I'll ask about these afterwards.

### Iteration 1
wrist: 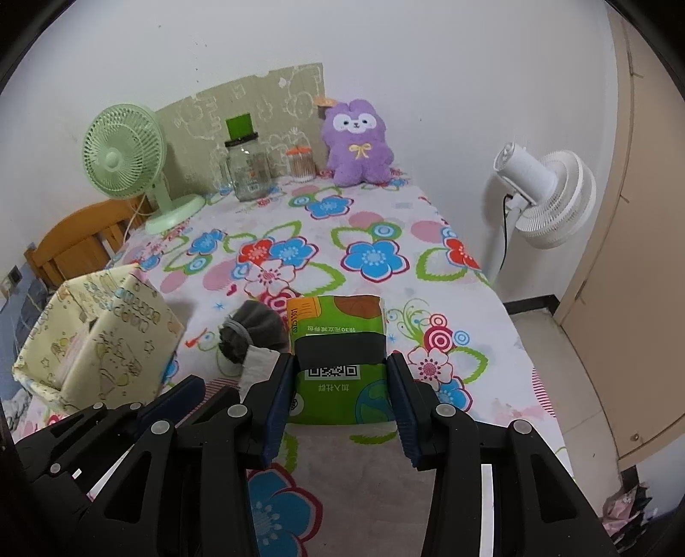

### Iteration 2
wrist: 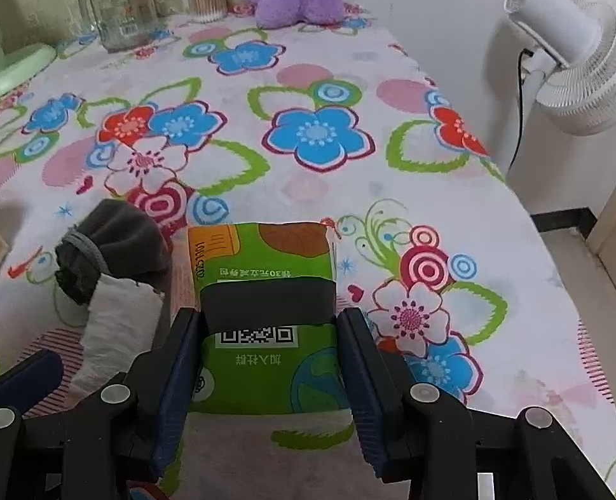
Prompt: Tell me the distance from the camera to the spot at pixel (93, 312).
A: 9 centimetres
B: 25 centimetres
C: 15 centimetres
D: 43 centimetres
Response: C

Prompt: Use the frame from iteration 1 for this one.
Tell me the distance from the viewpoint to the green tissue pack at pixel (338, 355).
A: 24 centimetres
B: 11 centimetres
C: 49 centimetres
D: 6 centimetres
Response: B

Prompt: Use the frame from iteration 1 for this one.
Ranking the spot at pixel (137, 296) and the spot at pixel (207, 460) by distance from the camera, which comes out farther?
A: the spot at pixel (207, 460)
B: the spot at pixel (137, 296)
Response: B

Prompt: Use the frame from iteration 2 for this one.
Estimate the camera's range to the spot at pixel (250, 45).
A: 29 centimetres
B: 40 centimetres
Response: B

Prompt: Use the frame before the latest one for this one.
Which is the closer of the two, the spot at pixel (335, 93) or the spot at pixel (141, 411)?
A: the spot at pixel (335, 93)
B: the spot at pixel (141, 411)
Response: B

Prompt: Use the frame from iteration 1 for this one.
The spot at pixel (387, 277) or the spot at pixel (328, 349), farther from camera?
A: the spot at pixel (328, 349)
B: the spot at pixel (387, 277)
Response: B

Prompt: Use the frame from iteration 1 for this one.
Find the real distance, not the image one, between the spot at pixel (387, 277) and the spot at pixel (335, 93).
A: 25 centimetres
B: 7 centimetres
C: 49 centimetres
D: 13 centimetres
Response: C

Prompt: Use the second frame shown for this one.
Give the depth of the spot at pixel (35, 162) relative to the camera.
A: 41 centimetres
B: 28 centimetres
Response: B

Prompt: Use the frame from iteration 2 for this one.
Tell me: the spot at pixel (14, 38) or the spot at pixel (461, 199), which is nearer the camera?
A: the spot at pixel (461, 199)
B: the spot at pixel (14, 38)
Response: A

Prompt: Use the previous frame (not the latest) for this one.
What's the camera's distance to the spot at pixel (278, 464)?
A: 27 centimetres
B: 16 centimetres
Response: B

